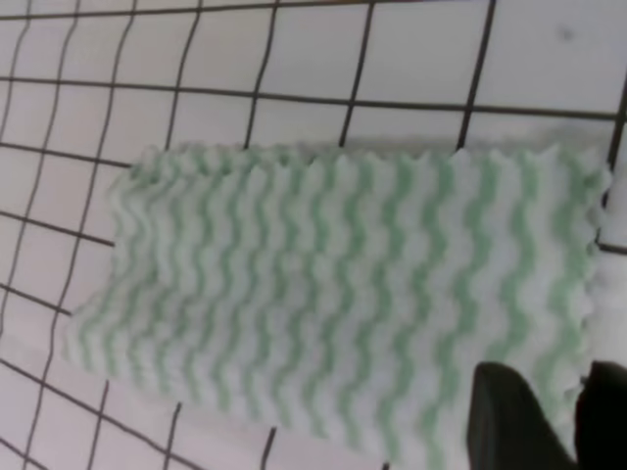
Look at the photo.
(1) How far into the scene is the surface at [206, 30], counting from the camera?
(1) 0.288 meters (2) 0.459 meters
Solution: 1
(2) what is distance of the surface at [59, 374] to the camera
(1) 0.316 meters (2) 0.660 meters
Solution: 1
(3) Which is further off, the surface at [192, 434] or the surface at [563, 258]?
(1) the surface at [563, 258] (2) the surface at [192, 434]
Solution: 2
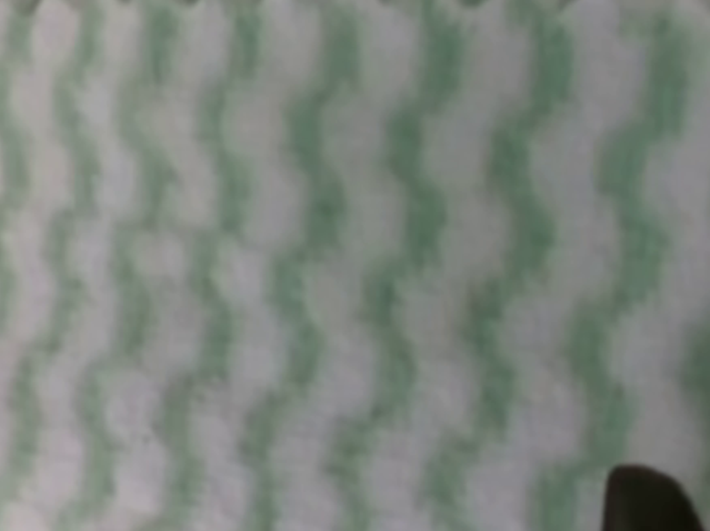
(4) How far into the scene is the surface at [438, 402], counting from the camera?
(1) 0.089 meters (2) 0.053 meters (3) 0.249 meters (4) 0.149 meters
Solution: 4
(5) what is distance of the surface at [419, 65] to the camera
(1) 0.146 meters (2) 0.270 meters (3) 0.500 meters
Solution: 1
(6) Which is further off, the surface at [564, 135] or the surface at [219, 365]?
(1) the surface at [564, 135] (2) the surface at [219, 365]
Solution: 2
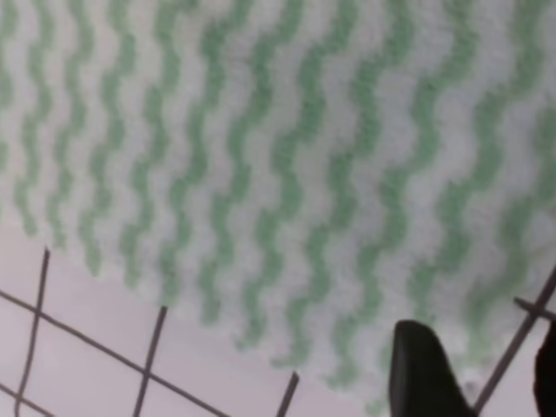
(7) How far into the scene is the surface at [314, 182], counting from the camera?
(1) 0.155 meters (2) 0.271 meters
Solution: 1
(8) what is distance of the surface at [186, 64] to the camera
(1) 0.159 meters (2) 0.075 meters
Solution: 1
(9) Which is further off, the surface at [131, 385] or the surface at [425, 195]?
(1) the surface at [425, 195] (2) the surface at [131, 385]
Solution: 2
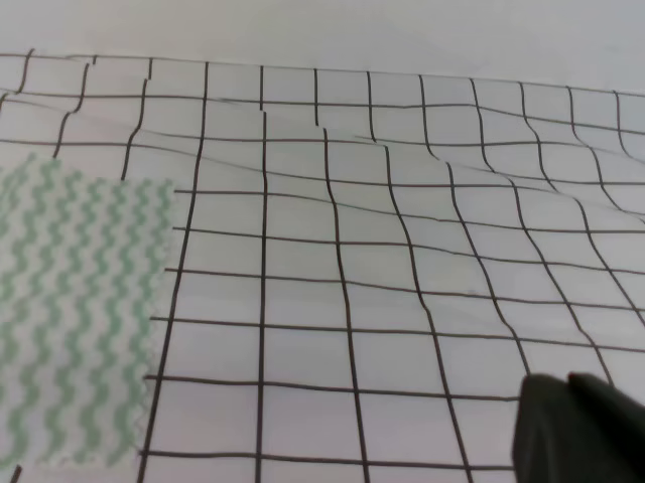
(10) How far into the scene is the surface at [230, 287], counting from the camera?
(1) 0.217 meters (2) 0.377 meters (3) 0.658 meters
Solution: 2
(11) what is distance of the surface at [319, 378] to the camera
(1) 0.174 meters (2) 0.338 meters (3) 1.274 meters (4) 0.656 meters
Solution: 2
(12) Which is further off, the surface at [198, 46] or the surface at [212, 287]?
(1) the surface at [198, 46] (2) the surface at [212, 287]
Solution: 1
